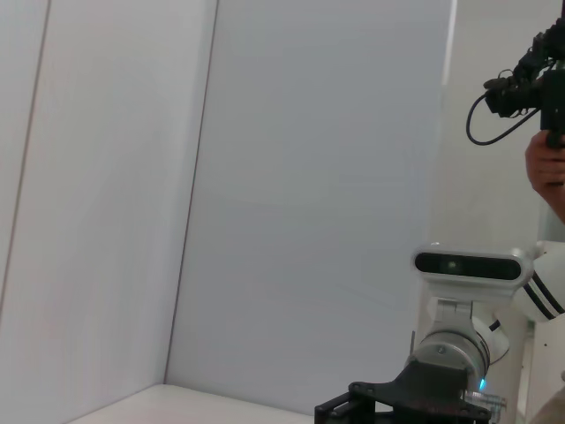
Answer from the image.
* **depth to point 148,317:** 80.2 cm
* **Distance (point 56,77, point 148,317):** 38.4 cm
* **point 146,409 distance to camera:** 73.6 cm
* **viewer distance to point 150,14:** 71.6 cm
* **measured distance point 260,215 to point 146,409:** 32.5 cm
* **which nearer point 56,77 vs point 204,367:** Point 56,77
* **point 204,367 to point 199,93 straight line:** 44.0 cm
